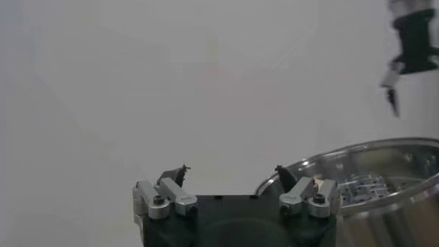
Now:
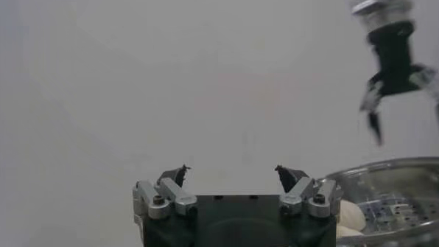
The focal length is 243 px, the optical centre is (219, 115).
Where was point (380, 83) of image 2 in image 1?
moved
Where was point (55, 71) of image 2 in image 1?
[33, 54]
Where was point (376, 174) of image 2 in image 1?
[353, 156]
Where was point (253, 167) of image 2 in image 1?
[237, 153]
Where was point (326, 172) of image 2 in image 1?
[307, 156]
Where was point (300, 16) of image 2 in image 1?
[285, 3]
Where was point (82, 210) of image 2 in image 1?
[65, 196]
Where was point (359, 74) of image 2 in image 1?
[341, 61]
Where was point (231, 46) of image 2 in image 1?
[216, 32]
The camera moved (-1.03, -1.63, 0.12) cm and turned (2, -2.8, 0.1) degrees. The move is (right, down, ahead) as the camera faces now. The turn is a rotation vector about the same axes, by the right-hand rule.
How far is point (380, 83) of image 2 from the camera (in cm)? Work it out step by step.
Match in image 1: it moved, so can't triangulate
Depth by eye ≈ 39.4 cm
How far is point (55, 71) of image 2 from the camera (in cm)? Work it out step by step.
Match in image 1: (33, 54)
Lens distortion: small
Without the rotation = (33, 54) rotated by (-2, 2.8, -0.1) degrees = (52, 65)
Parallax in y = 65 − 71 = -6 px, too small to triangulate
Depth by eye ≈ 63.2 cm
